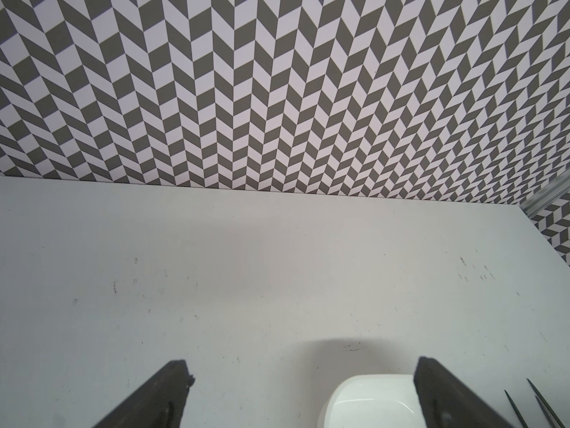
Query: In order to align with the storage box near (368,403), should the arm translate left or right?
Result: Right
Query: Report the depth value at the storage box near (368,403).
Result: Approximately 0.311 meters
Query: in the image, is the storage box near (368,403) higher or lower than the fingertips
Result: Lower
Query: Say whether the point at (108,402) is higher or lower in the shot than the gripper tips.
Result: Lower
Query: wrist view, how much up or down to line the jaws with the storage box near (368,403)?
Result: 0.247 meters down
